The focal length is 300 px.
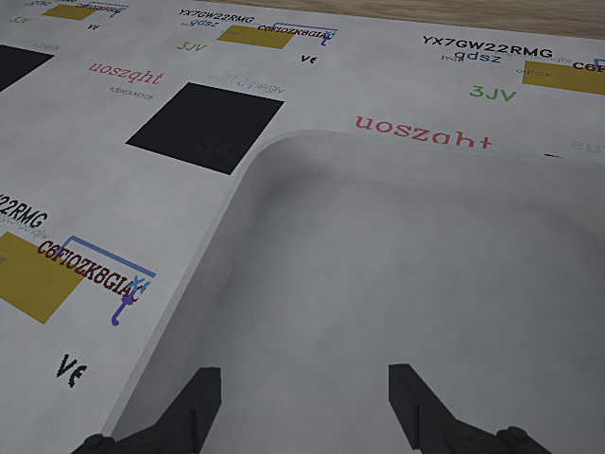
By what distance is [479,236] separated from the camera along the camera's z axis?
196 mm

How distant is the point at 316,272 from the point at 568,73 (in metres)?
0.306

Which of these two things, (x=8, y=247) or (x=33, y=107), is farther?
(x=33, y=107)

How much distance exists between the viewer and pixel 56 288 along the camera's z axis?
8.25 inches

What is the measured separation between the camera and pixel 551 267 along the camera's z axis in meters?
0.180

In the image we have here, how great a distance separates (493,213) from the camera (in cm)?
20.4

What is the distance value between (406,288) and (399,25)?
0.331 metres

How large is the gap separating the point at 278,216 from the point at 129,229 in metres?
0.116

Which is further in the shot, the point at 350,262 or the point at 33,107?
the point at 33,107

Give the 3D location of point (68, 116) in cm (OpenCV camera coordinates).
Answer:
(-25.0, -11.8, 32.2)

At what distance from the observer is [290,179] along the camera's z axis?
23.9cm

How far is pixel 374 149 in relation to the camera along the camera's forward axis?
0.202m

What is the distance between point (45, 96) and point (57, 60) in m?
0.087

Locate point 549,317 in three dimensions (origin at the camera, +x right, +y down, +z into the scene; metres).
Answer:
(0.136, 0.050, 0.165)

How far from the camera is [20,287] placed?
21.3cm

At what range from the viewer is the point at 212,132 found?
0.284 meters
